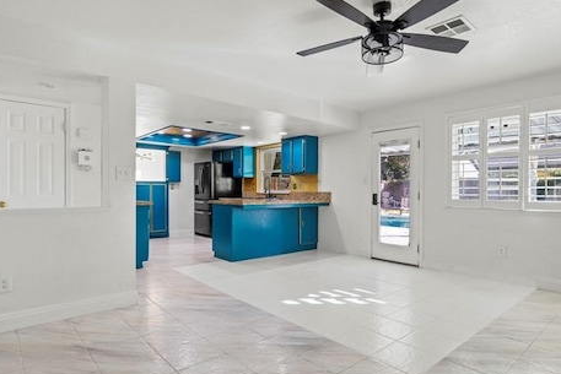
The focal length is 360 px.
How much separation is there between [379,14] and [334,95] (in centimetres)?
254

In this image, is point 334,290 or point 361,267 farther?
point 361,267

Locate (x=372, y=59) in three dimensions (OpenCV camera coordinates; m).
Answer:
(0.71, -0.97, 2.69)

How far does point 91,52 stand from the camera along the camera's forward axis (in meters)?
3.38

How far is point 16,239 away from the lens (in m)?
3.11

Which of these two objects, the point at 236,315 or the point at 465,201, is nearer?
the point at 236,315

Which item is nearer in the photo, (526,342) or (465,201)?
(526,342)

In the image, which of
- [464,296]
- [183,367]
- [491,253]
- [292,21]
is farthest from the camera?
[491,253]

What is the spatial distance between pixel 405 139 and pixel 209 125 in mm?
3144

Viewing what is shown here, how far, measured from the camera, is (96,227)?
3450 mm

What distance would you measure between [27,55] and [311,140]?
4639 mm

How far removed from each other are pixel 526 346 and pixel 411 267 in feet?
8.70

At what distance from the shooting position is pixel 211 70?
411 centimetres

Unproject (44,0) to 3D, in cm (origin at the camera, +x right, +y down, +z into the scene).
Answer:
(-168, -134, 273)

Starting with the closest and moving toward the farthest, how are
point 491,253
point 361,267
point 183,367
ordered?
point 183,367
point 491,253
point 361,267

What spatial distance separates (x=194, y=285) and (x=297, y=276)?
1.30 meters

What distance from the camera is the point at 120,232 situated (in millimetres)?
3574

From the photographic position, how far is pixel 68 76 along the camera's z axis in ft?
11.4

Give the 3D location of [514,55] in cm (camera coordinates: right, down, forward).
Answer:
(235, -131, 344)

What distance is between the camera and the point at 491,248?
4.40m

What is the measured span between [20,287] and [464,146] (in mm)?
5085

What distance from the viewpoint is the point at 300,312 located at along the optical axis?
3344 mm

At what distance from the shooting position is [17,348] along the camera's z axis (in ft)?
8.84
